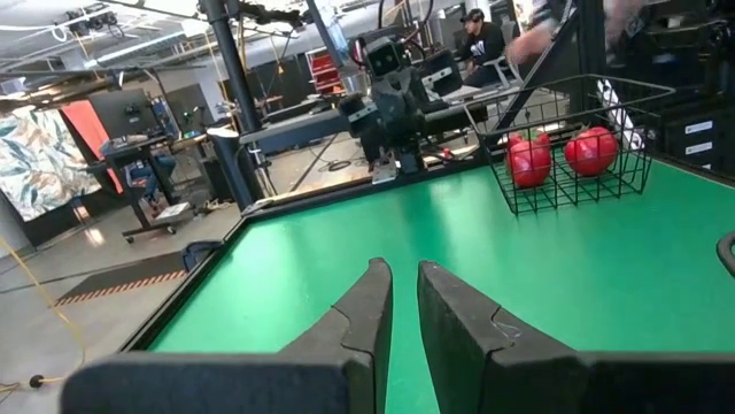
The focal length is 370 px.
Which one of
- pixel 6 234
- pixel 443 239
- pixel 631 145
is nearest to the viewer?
pixel 443 239

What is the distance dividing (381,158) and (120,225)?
19.532 ft

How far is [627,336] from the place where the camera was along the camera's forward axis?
0.929ft

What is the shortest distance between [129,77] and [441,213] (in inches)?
244.10

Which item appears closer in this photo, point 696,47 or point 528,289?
point 528,289

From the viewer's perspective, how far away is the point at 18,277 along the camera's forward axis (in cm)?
449.2

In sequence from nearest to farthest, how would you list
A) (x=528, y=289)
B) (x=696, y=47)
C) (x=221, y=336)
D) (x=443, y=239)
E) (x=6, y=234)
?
1. (x=528, y=289)
2. (x=221, y=336)
3. (x=443, y=239)
4. (x=696, y=47)
5. (x=6, y=234)

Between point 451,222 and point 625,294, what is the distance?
269mm

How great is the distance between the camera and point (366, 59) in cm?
56.0

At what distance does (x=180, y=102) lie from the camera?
5160mm

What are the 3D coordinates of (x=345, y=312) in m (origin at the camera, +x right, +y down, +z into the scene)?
(-0.005, 0.020, 0.073)

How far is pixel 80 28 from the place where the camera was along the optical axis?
4907 millimetres

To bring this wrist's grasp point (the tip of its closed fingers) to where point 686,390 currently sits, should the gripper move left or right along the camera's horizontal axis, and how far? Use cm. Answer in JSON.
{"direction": "right", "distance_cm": 2.0}

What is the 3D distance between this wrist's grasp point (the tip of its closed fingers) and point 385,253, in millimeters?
426

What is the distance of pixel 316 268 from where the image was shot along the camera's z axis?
55.1 cm

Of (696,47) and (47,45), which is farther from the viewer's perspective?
(47,45)

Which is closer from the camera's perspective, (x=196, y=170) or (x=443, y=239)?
(x=443, y=239)

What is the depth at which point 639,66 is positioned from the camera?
0.789m

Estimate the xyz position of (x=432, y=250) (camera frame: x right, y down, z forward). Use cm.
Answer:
(8.4, 5.4, 50.4)

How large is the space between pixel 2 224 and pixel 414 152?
606.1 centimetres

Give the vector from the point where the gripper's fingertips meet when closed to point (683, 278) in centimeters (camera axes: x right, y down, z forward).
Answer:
(26.2, 4.1, 21.0)

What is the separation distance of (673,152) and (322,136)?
905 millimetres

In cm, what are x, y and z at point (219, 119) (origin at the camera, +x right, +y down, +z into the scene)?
(-219.3, -132.3, 538.7)

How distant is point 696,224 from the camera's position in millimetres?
385

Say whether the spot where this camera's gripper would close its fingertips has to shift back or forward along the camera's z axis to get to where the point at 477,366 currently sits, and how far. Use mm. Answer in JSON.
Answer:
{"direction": "back", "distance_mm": 46}

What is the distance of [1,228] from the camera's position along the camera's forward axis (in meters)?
4.531

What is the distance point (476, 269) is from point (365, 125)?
28.5 cm
